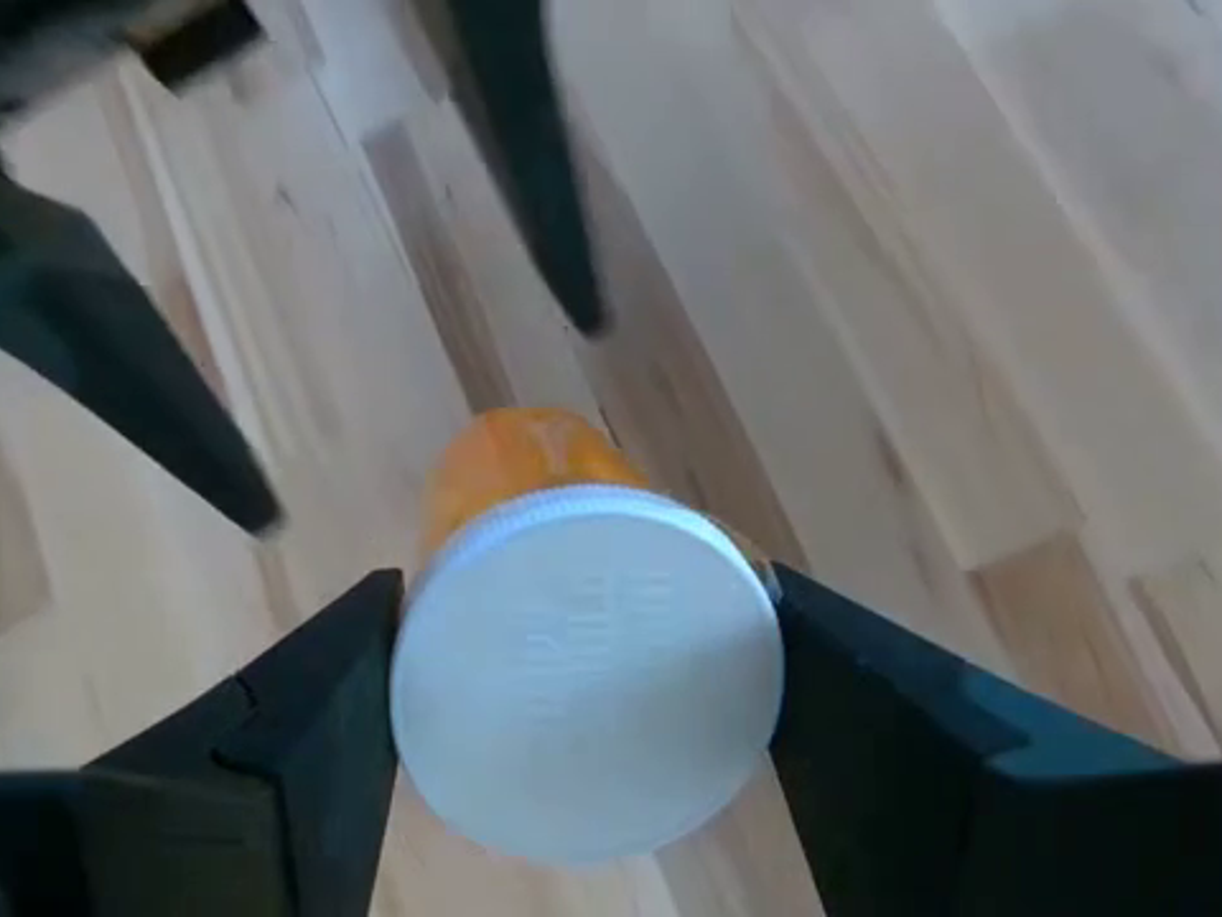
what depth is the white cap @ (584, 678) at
9 centimetres
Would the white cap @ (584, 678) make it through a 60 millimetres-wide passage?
yes
